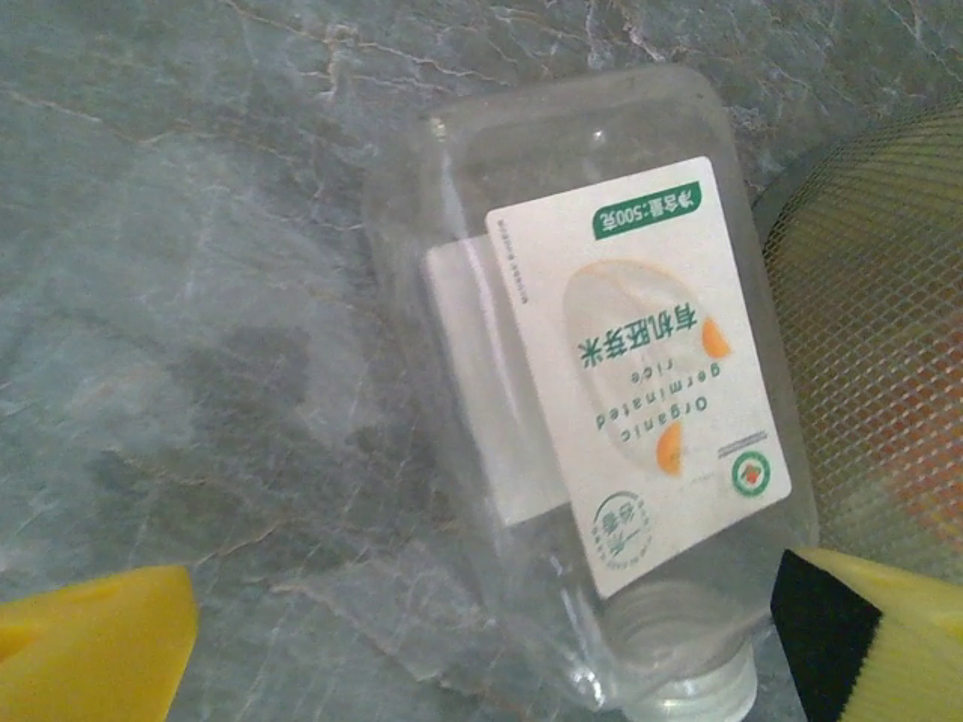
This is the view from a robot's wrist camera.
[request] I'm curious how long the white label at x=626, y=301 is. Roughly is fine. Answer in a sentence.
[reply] My estimate is 9 cm.
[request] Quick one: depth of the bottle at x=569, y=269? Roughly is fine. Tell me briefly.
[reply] 13 cm.
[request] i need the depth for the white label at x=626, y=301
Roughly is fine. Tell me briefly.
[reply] 13 cm.
